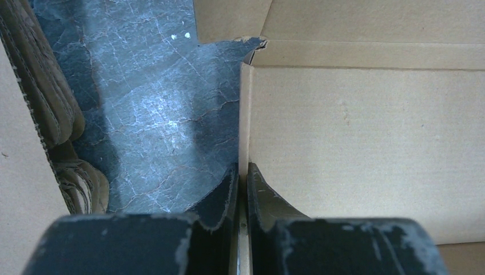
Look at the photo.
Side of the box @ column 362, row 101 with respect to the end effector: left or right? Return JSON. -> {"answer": "right"}
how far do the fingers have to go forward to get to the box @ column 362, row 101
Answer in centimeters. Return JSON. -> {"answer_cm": 3.1}
